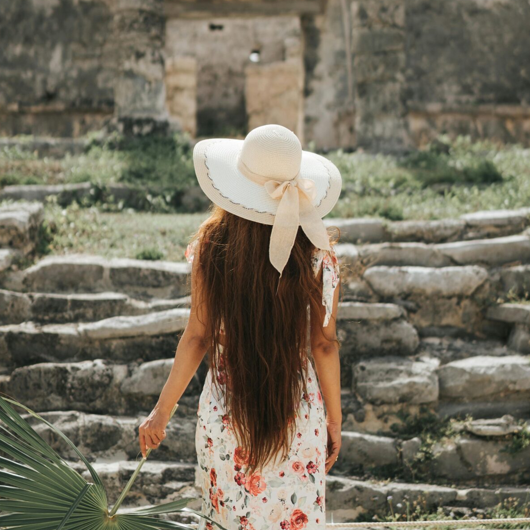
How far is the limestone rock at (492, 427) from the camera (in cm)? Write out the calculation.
Edge pixels: (465, 431), (518, 423)
Actual span ≈ 24.5 cm
Apparent span = √((518 − 465)² + (431 − 423)²) = 54 px
Focal length ≈ 880 px
Distance from the camera = focal length × actual span ÷ apparent span = 880 × 24.5 ÷ 54 = 399.3 cm
